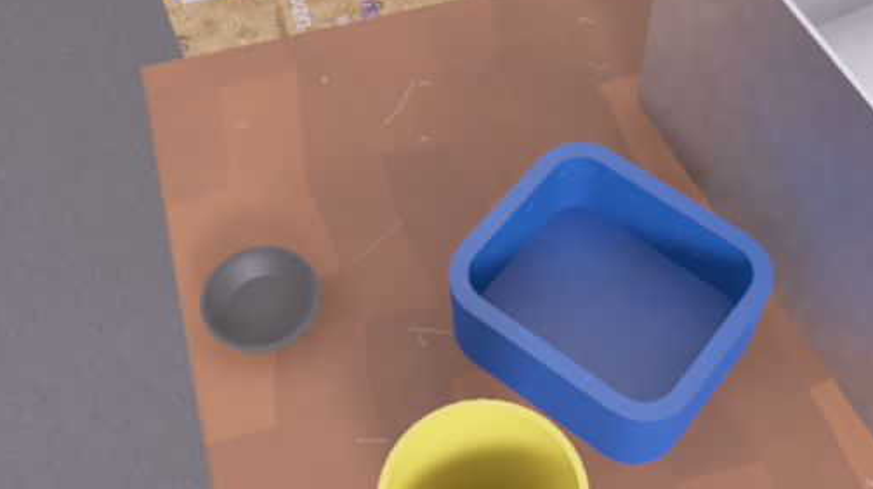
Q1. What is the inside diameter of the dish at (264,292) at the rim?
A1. about 5.4 centimetres

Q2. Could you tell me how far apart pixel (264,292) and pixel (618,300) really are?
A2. about 17.5 centimetres

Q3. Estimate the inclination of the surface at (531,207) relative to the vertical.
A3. about 1°

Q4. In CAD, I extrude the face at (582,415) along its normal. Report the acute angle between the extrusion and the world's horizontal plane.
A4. about 0°

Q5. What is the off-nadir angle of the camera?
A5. about 30°

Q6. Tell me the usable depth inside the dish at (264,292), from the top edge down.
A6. about 1.2 centimetres

